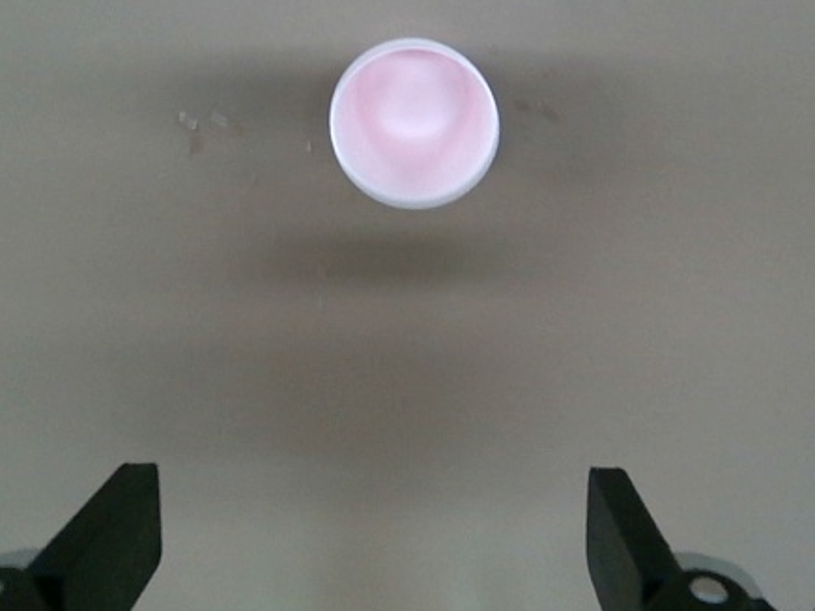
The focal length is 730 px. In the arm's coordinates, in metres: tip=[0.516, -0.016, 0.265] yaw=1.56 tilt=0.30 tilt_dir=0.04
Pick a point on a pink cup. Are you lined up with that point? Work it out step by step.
Pink cup: pixel (414, 118)
Where the gripper would land: (394, 140)
Offset right in the image ≈ 0.012 m
Offset up in the image ≈ 0.018 m
Image right, in the arm's axes = (cos(yaw), sin(yaw)) = (cos(1.56), sin(1.56)) = (0.011, 1.000)
Image up, in the arm's axes = (-sin(yaw), cos(yaw)) = (-1.000, 0.011)
Move = offset right × image right + offset up × image up = 0.012 × (0.011, 1.000) + 0.018 × (-1.000, 0.011) = (-0.018, 0.012) m
New position = tip + move = (0.516, -0.016) + (-0.018, 0.012) = (0.498, -0.004) m
Distance to move = √((-0.018)² + 0.012²) = 0.022 m
Lined up (within 0.02 m)? 0.022 ≥ 0.02, so no
